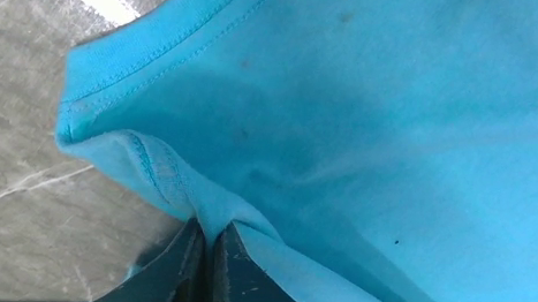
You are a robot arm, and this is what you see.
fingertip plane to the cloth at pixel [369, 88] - 2 inches
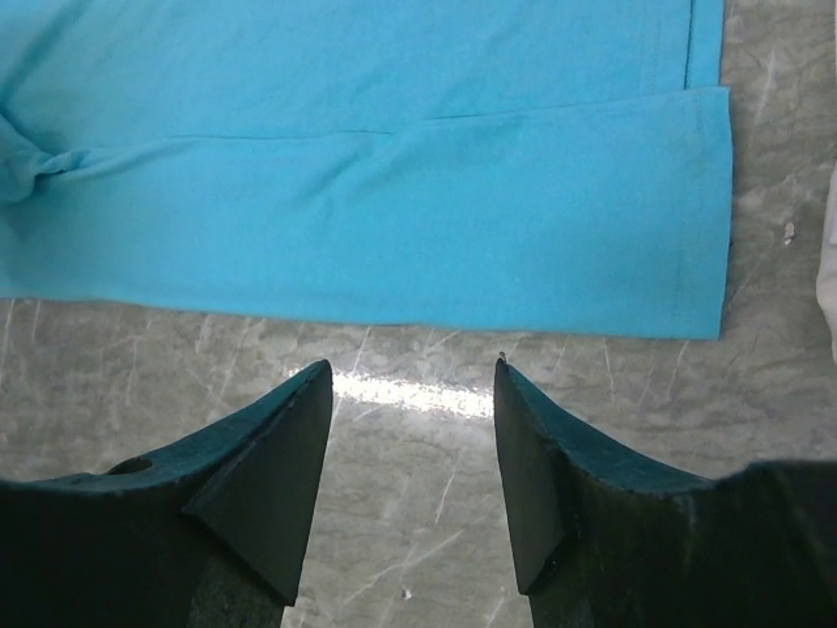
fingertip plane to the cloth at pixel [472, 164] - 5 inches
